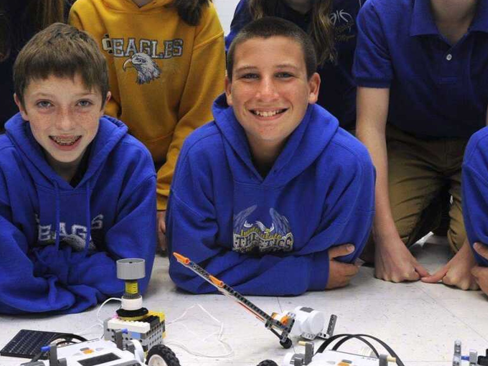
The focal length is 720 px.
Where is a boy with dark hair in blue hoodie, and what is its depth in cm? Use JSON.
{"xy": [61, 186], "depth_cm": 108.4}
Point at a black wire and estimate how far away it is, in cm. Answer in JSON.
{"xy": [365, 342], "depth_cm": 80.0}
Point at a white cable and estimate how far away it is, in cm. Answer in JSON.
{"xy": [207, 337], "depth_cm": 96.6}
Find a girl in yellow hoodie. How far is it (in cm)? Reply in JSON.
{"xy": [154, 32], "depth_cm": 144.1}
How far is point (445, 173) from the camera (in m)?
1.551
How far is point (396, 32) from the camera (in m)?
1.350
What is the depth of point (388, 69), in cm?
135.8
